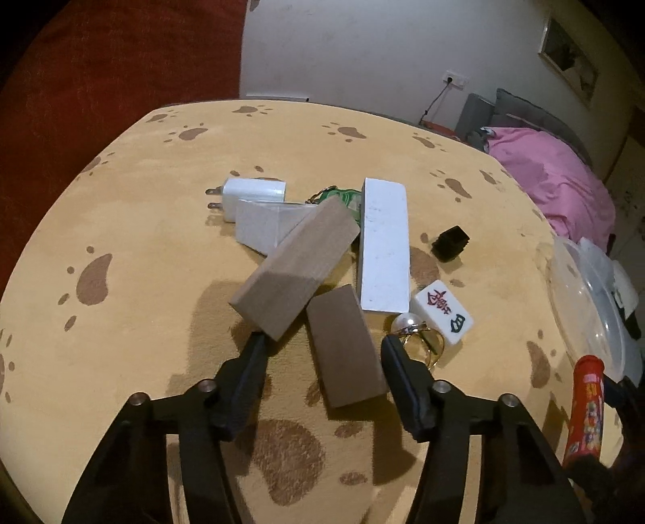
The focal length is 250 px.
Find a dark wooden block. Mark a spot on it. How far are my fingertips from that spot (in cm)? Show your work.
Where the fingertips would meet: pixel (323, 338), depth ≈ 13.1 cm
Dark wooden block: pixel (345, 351), depth ≈ 11.6 cm
Ahead = object depth - fingertip depth = 11.6 - 13.1 = -1.5 cm
Right of the fingertips ≈ 1.1 cm
Down from the fingertips ≈ 0.3 cm
Total distance = √(ahead² + right² + down²) = √((-1.5)² + 1.1² + 0.3²) = 1.9 cm
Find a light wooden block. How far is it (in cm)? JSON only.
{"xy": [296, 274], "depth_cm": 12.7}
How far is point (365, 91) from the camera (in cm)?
127.5
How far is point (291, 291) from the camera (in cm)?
12.4
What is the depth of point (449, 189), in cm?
27.0
